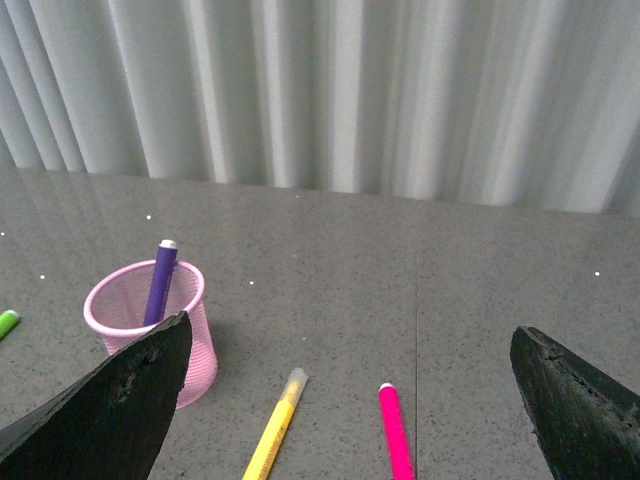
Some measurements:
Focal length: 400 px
**Distance from the end of the fingers to the purple pen located at (167,249), please.**
0.247 meters

